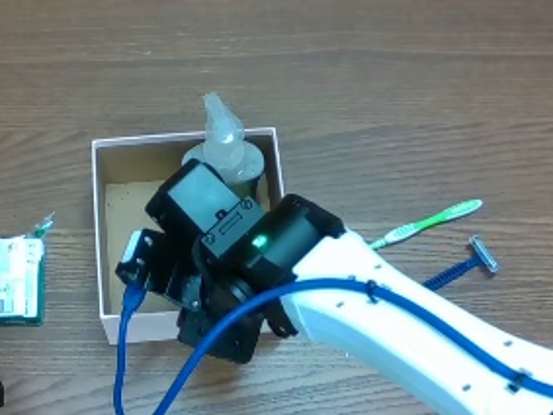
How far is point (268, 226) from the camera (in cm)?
59.1
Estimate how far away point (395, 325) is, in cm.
51.1
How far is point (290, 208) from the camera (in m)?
0.594
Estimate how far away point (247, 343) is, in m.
0.749
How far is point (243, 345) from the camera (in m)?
0.748
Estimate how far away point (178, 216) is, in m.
0.657
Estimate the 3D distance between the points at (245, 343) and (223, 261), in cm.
16.8
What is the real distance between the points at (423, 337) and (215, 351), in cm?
26.9
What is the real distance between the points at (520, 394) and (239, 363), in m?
0.314
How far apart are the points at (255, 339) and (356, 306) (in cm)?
23.0
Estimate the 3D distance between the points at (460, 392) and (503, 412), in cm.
2.6
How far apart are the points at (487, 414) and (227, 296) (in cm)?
19.2
